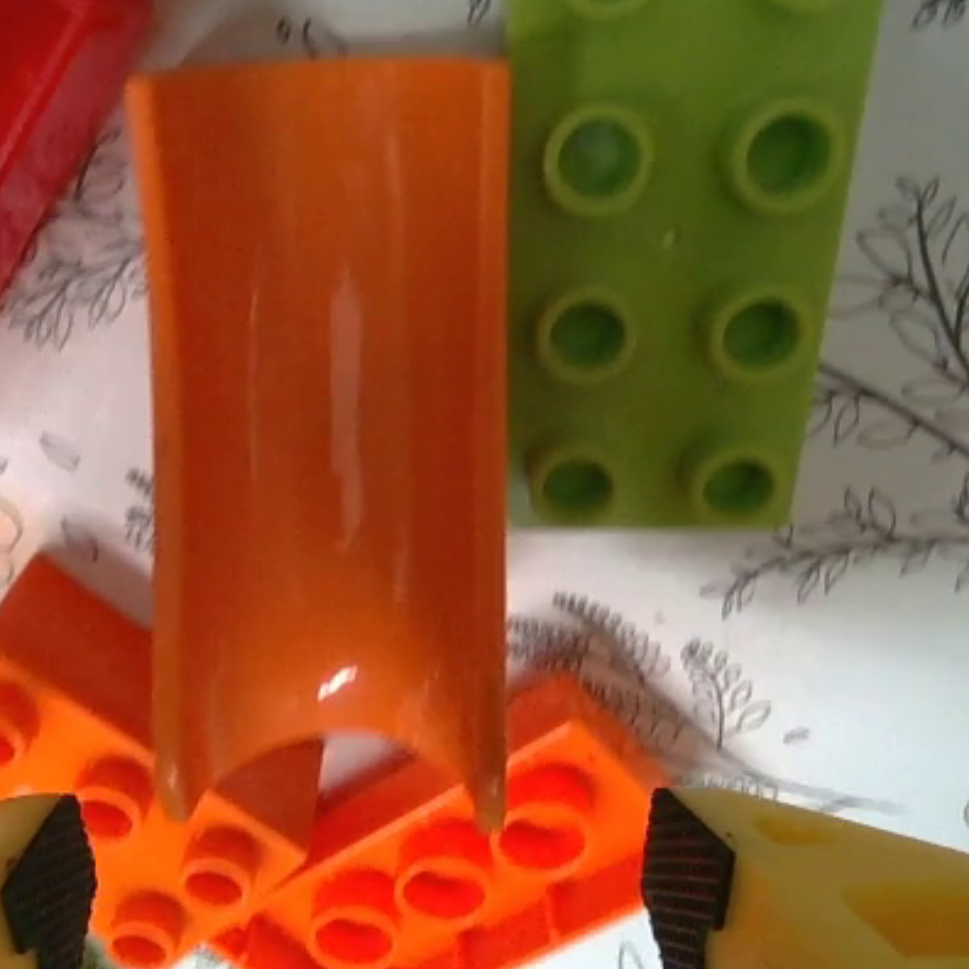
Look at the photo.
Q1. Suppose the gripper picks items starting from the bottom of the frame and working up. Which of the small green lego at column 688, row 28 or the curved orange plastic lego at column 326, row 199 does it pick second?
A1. the small green lego

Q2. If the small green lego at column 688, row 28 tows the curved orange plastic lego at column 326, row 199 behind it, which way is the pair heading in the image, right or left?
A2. right

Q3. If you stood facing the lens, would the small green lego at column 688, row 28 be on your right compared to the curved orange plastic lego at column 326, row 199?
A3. no

